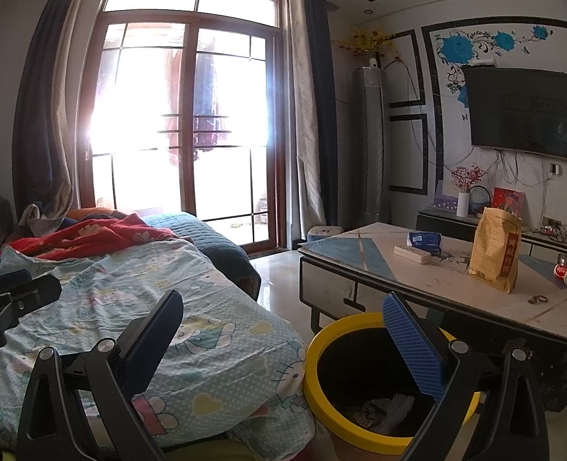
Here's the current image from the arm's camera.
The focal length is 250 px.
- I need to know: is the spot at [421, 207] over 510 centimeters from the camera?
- No.
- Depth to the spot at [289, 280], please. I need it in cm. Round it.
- 177 centimeters.
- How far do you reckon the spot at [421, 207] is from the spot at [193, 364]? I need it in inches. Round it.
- 97 inches.
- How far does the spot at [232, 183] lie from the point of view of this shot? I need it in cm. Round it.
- 206 centimeters.
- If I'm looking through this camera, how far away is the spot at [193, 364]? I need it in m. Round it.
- 0.24 meters.
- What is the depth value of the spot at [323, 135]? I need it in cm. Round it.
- 203 centimeters.
